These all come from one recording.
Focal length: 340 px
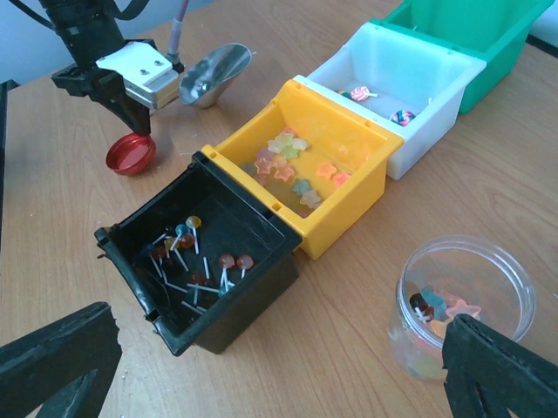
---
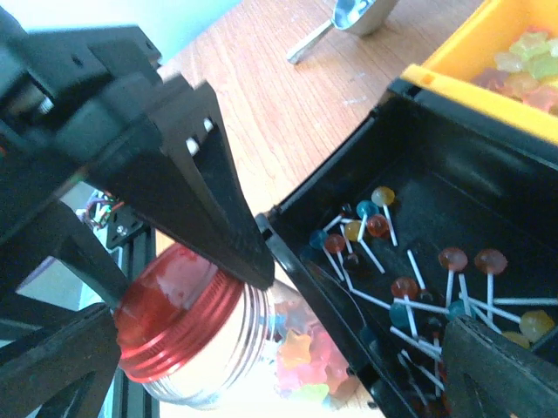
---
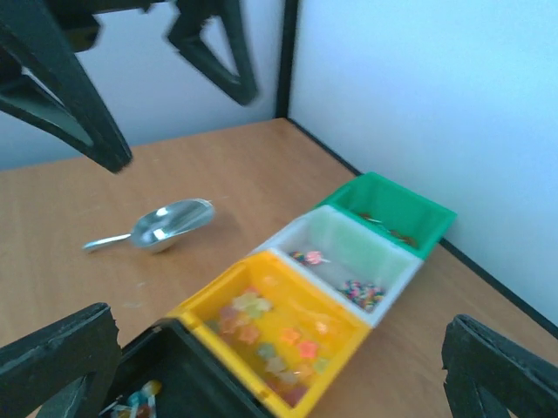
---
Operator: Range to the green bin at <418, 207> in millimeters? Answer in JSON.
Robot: {"answer_mm": 493}
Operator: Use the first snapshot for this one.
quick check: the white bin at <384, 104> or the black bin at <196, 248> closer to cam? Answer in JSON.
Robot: {"answer": "black bin"}
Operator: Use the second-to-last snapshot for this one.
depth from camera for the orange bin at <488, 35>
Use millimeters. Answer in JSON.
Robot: {"answer_mm": 229}
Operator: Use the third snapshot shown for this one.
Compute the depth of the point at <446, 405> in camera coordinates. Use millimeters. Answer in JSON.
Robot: {"answer_mm": 357}
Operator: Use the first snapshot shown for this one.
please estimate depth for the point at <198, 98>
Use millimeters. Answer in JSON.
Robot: {"answer_mm": 461}
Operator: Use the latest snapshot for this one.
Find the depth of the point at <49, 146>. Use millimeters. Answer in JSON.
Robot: {"answer_mm": 639}
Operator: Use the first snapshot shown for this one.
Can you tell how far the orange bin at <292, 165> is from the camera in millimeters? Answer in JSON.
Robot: {"answer_mm": 388}
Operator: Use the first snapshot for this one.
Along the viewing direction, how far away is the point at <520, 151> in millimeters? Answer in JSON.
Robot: {"answer_mm": 345}
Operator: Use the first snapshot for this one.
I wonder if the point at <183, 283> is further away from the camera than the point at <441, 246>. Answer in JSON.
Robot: {"answer": true}
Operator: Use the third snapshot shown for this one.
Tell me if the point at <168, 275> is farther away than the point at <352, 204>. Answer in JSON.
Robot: {"answer": false}
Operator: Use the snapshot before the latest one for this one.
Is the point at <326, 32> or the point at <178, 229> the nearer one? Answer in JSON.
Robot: {"answer": "point at <178, 229>"}
